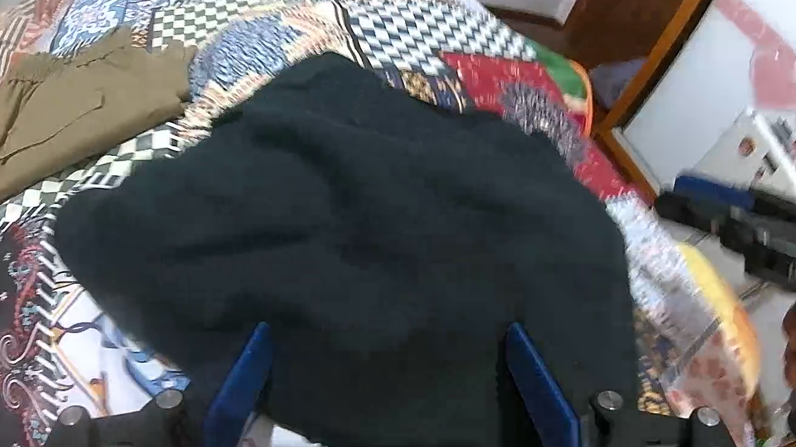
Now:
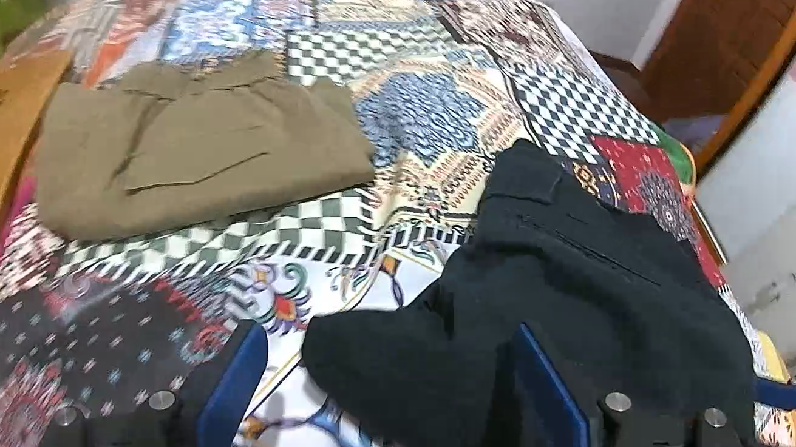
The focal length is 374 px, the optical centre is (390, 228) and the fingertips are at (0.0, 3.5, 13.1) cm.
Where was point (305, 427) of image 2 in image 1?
[88, 329]
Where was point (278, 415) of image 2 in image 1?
[74, 321]
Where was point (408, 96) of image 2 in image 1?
[228, 37]
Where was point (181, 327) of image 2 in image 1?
[11, 250]
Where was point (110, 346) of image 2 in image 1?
out of view
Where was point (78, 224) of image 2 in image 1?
out of view
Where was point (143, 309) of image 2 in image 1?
out of view
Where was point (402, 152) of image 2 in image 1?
[207, 83]
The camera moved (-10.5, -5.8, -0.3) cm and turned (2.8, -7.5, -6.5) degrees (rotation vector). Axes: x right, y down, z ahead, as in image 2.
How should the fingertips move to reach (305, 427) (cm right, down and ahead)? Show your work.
Same point in image 1: (88, 329)
Lens distortion: too large to triangulate
Depth by eye ≈ 16.9 cm
Right of the camera ≈ -4.4 cm
Down from the camera ≈ 10.2 cm
Offset = (right, down, depth) − fingertips = (-4.4, 10.2, 16.9) − (0.0, 3.5, 13.1) = (-4.4, 6.7, 3.8) cm
Would the fingertips close on that exact spot? no
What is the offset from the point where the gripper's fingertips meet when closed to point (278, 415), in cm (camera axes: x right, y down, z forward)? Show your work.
Same point in image 1: (74, 321)
Lens distortion: too large to triangulate
Depth by eye ≈ 17.3 cm
Right of the camera ≈ -5.9 cm
Down from the camera ≈ 9.9 cm
Offset = (right, down, depth) − fingertips = (-5.9, 9.9, 17.3) − (0.0, 3.5, 13.1) = (-5.9, 6.4, 4.2) cm
Would the fingertips close on that exact spot? no
